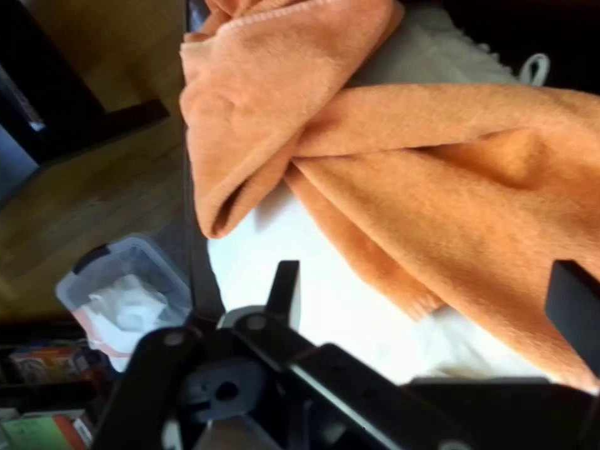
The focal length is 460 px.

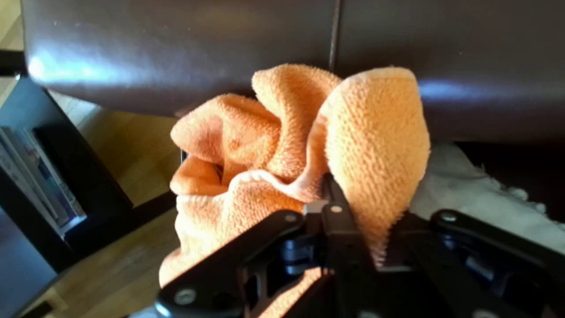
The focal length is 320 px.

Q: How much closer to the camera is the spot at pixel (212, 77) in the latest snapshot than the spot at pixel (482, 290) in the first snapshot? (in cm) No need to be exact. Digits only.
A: 7
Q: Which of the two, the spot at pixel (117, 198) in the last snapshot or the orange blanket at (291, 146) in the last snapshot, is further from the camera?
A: spot at pixel (117, 198) in the last snapshot
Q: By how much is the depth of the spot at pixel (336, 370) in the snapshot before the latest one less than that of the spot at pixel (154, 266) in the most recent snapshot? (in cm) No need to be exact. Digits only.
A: 115
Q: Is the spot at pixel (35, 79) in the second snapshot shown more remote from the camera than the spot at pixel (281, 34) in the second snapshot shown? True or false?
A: true
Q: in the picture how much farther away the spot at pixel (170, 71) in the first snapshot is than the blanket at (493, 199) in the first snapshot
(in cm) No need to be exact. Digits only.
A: 95
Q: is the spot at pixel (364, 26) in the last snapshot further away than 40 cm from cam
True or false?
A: false
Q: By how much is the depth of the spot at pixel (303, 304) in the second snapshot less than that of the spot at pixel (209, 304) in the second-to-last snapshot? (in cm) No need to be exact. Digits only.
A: 68
